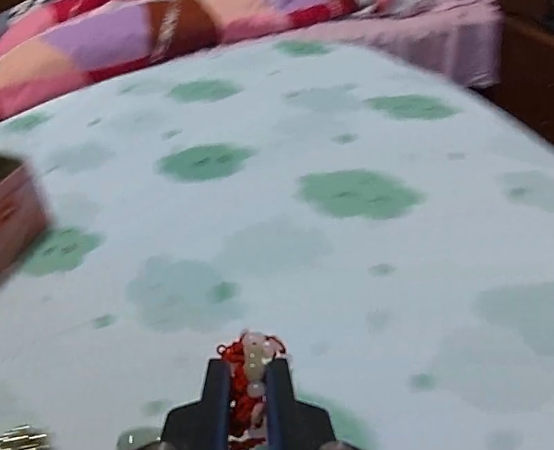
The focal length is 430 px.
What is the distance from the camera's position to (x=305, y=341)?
172 millimetres

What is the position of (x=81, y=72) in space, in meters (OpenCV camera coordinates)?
(-0.427, -0.352, 0.833)

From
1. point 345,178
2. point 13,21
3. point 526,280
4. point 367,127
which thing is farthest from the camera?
point 13,21

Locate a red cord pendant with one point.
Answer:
(252, 388)

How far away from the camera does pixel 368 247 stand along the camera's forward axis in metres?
0.211

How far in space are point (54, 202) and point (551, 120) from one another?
151.4cm

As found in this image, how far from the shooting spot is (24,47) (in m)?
0.822

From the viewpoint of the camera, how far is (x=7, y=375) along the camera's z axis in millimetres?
163

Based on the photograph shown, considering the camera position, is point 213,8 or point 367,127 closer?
point 367,127

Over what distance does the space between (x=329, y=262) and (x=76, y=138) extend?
0.258 m

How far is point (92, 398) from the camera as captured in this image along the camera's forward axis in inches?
6.10

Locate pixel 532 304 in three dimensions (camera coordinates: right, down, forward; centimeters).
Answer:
(12.0, 3.3, 16.8)

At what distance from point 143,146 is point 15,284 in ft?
0.489

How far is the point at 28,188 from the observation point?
0.234m

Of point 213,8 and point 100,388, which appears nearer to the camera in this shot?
point 100,388

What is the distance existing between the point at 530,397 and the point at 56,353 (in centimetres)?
20.9

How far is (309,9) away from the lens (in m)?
1.085

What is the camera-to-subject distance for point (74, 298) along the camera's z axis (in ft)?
0.658
